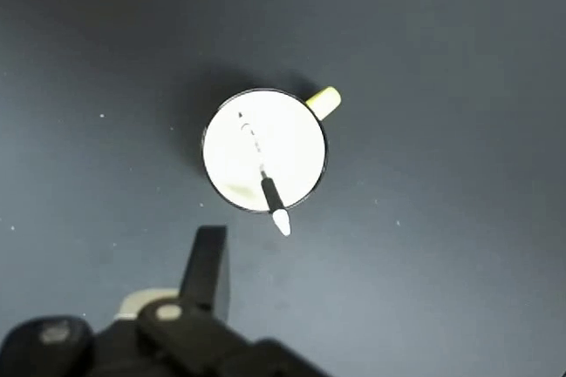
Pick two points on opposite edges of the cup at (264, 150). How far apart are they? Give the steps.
Physical size ≈ 9.4 cm
Edges: (202, 152), (326, 149)
Size in pixels = √((326 - 202)² + (152 - 149)²) = 124 px
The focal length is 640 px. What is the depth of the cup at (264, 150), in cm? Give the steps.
Distance = focal length × physical size / size in pixels = 640 × 9.4 / 124 = 48.5 cm
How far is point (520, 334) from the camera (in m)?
0.603
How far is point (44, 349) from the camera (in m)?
0.102
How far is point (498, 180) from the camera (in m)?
0.599
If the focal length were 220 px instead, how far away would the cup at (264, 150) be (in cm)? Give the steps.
Distance = focal length × physical size / size in pixels = 220 × 9.4 / 124 = 16.7 cm
